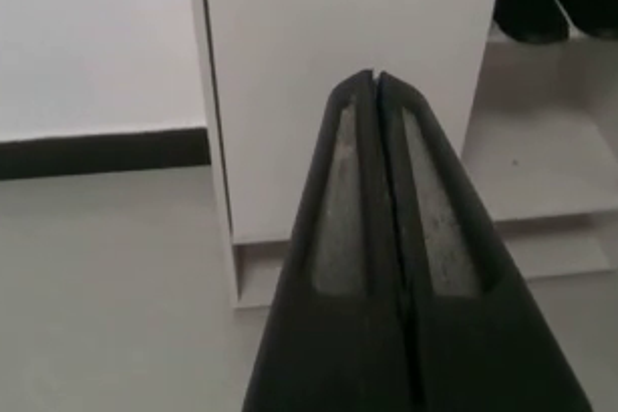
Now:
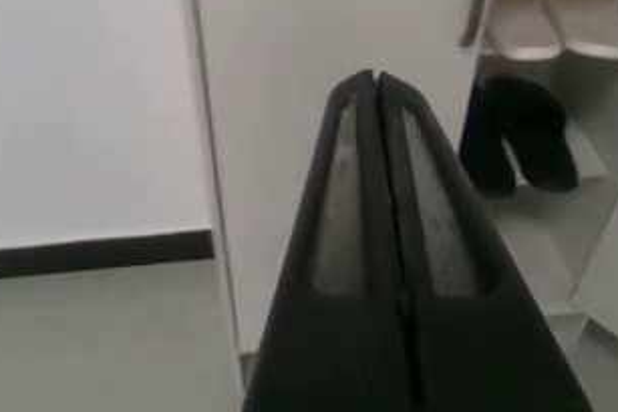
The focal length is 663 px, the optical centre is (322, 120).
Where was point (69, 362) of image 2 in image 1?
[37, 272]
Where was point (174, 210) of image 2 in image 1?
[162, 106]
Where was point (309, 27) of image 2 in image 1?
out of view
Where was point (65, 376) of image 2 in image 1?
[32, 287]
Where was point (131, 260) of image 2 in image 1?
[113, 165]
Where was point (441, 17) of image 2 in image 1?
out of view
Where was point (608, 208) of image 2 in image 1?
out of view
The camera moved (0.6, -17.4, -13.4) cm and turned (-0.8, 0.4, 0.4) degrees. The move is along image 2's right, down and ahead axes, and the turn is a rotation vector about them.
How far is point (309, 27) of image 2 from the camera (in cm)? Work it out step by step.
In image 1: out of view, so can't triangulate
Depth by eye ≈ 51.1 cm
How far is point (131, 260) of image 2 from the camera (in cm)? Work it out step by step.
In image 1: (113, 165)
Lens distortion: small
With the camera's turn undone = (113, 165) rotated by (0.8, -0.4, -0.4) degrees = (108, 157)
Parallax in y = 157 − 260 = -103 px
Pixels from centre = 157 − 120 = 37 px
Depth = (focal length × move down − pixels from centre × move ahead) / parallax = (663 × (-17.4) − 37 × (-13.4)) / (-103) = (-11536.2 − (-495.8)) / (-103) = -11040.4 / (-103) = 107.2 cm
